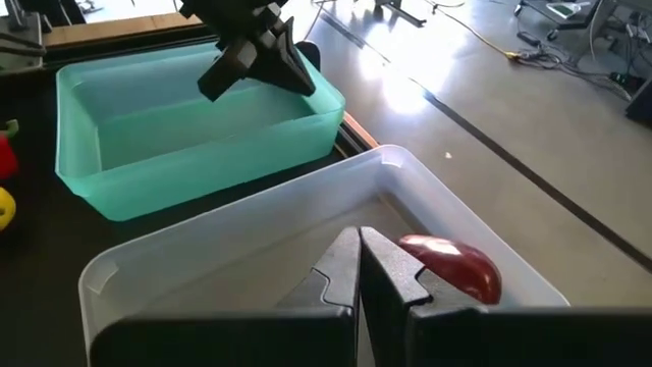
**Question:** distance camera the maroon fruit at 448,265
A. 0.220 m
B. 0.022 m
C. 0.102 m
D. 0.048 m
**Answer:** A

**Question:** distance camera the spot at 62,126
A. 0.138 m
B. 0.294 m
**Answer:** B

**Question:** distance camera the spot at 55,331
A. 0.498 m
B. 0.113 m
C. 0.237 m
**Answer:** C

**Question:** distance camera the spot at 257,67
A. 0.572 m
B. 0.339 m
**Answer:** B

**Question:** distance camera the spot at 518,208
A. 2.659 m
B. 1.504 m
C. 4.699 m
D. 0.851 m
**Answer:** B

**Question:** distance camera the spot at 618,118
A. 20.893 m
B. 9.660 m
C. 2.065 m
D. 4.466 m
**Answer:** C

